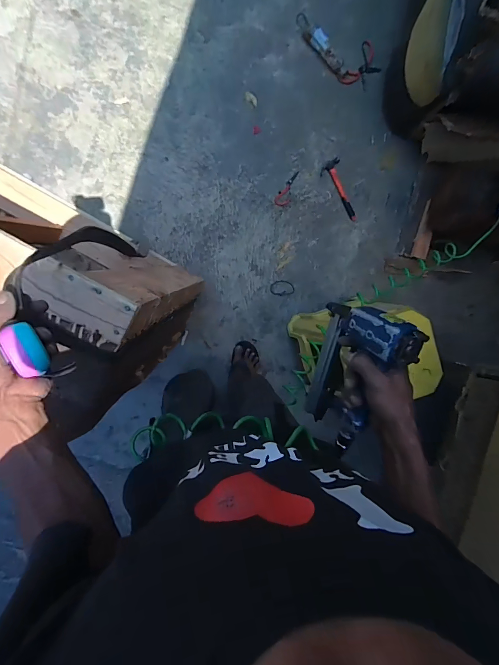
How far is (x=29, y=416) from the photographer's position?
35.4 cm

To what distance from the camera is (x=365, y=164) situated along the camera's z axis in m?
1.392

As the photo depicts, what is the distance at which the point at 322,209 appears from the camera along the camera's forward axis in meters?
1.397

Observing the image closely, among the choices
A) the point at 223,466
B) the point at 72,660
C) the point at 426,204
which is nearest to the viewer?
the point at 72,660

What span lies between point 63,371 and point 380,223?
53.57 inches

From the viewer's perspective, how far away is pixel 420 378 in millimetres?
1008

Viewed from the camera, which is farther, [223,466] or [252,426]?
[252,426]

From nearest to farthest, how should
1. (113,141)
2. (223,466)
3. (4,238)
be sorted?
1. (223,466)
2. (4,238)
3. (113,141)

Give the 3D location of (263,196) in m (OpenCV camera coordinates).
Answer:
(0.056, -0.550, 1.368)

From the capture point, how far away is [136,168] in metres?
1.294

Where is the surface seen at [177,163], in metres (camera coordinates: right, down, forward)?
(-0.278, -0.656, 1.306)

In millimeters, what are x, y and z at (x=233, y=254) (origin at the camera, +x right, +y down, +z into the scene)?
(-65, -314, 1364)

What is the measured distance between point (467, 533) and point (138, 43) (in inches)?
75.14

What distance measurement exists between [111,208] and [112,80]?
1.563ft

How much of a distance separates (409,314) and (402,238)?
0.615 m

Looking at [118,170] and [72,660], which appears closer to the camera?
[72,660]

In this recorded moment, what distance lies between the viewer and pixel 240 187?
53.13 inches

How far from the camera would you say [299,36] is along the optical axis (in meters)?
1.334

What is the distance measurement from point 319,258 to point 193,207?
1.794 ft

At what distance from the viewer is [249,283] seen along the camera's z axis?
1376 mm

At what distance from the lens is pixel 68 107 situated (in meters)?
1.256

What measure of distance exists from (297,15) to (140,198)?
3.138 feet
